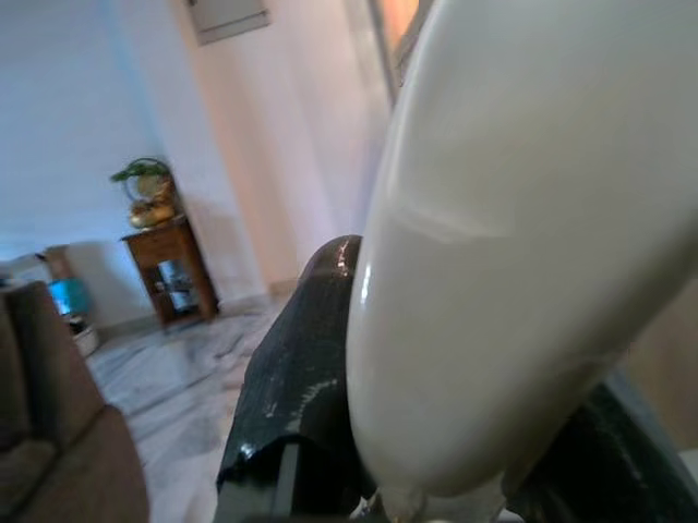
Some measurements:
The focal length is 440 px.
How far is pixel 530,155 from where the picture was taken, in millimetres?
52 millimetres
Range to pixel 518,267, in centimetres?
5.7 centimetres
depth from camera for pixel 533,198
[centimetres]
5.4 centimetres
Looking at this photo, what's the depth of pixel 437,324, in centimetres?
6.0 centimetres
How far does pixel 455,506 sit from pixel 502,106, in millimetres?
60 millimetres
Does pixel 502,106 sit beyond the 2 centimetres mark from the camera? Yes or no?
Yes
